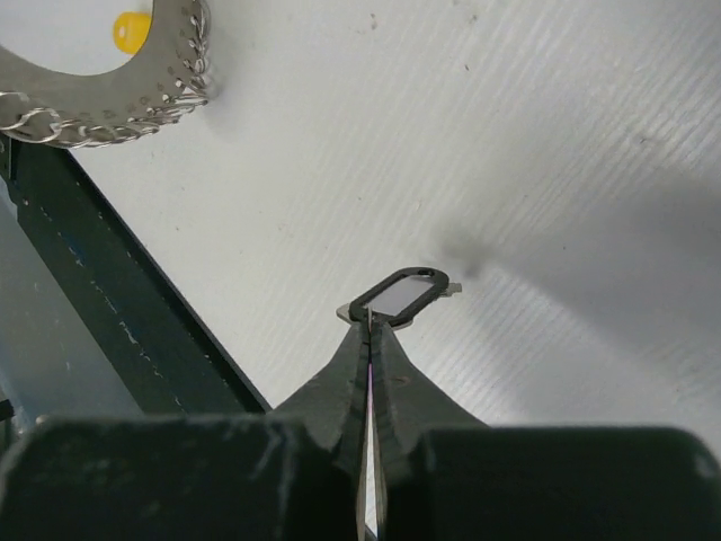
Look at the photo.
> Report the depth value at point x=306, y=41. Use inches.
About 8.3in
> Report the depth value at point x=234, y=262. Use inches.
About 11.2in
> Report the depth value at point x=713, y=51. Use inches.
About 4.9in
> Report the depth value at point x=519, y=61. Use inches.
About 6.2in
> Report the depth value at point x=684, y=44. Use inches.
About 5.0in
> Report the depth value at point x=395, y=256. Use inches.
About 8.2in
> What depth does the camera see point x=453, y=212 at? Use inches.
About 7.3in
> Distance from point x=306, y=41 to point x=519, y=61? Use inches.
About 3.9in
